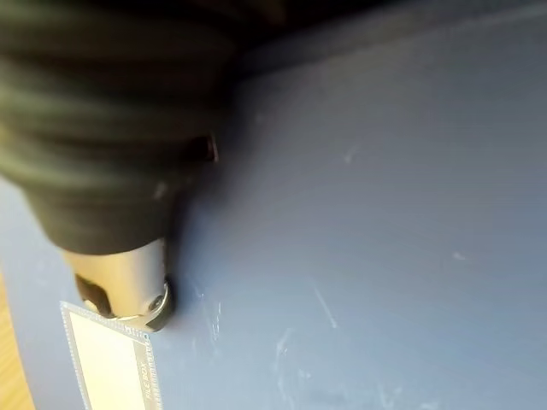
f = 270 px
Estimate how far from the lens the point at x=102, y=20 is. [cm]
10.1 centimeters.
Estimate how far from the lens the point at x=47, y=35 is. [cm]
9.9 centimeters.
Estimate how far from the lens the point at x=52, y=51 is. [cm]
10.5 centimeters.
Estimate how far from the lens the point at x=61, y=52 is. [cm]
10.6 centimeters.
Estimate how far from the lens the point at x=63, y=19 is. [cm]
9.6 centimeters.
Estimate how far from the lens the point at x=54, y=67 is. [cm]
11.1 centimeters.
